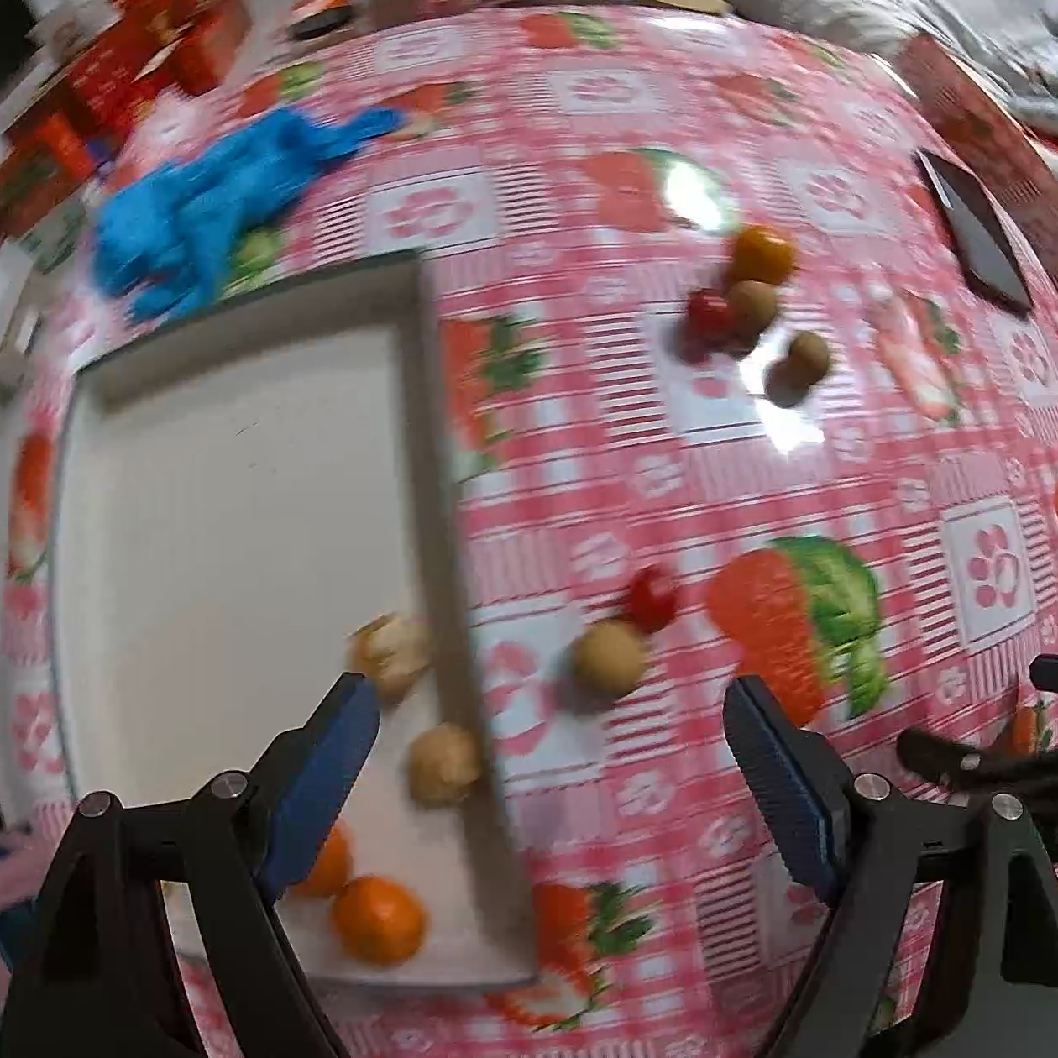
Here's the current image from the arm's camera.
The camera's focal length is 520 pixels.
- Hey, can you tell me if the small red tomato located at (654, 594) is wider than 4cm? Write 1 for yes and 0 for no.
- 0
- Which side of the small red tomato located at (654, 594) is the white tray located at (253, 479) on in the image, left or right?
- left
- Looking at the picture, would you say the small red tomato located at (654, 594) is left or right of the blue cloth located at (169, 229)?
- right
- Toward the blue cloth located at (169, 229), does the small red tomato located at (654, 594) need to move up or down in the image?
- up
